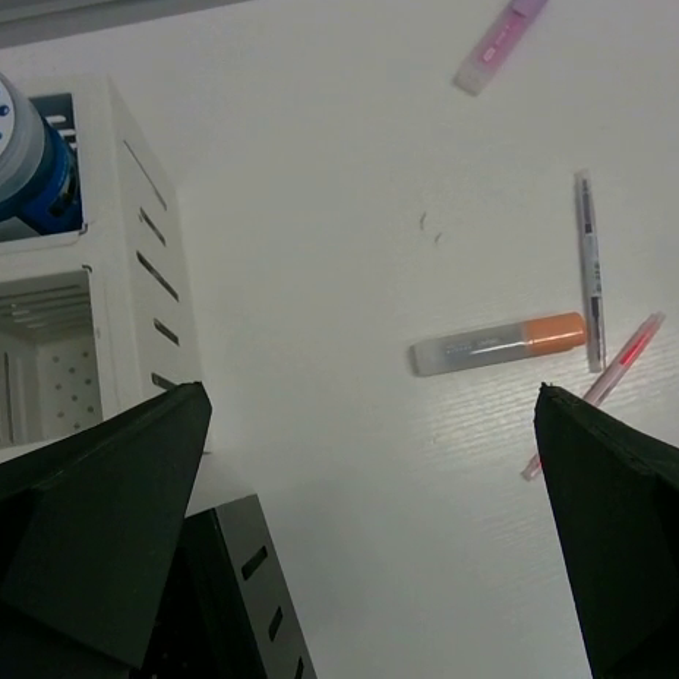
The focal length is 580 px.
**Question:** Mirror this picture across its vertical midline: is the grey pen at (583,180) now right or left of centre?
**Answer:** left

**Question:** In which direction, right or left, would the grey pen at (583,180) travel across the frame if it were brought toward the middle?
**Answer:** left

